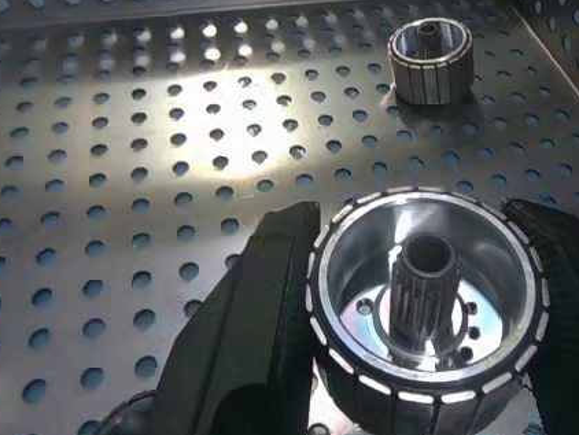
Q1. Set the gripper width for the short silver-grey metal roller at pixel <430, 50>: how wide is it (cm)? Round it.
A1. about 3 cm

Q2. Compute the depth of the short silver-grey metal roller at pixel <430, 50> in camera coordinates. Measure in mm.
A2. about 225 mm

